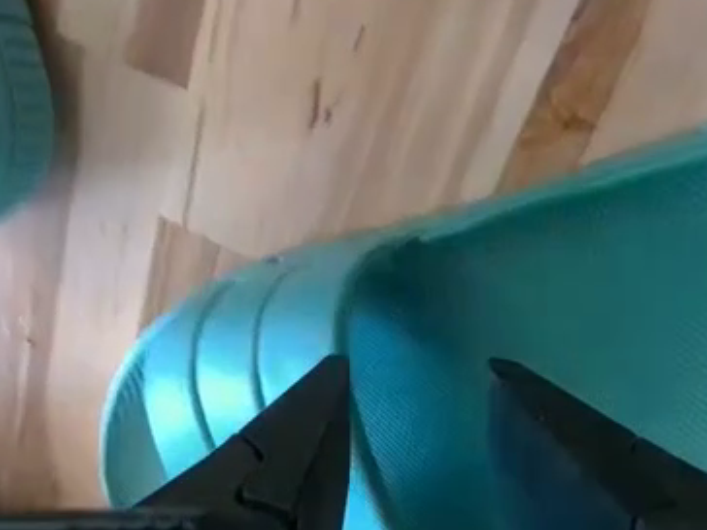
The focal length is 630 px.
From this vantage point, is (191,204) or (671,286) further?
(191,204)

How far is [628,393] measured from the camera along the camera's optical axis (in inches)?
5.65

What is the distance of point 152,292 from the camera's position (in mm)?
204

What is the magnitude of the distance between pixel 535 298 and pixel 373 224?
0.158 ft

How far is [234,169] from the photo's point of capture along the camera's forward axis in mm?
178

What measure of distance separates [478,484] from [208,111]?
0.400ft

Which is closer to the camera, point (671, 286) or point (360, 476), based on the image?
point (360, 476)

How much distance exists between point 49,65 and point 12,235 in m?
0.06

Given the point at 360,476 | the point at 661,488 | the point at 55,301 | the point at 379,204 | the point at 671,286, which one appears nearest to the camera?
the point at 661,488

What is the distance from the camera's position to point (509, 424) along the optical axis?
0.09 metres

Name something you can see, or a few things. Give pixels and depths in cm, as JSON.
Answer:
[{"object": "slide", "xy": [414, 412], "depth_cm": 15.6}]

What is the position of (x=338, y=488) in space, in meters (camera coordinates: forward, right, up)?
(0.087, -0.002, -0.031)

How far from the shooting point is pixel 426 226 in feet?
0.50

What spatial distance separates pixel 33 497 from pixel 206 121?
0.622 ft

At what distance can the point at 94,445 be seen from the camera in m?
0.24

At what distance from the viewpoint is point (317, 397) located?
3.34 inches

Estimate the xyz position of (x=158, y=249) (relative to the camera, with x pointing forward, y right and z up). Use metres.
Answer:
(0.197, -0.060, 0.005)

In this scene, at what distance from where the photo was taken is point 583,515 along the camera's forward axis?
0.217 feet
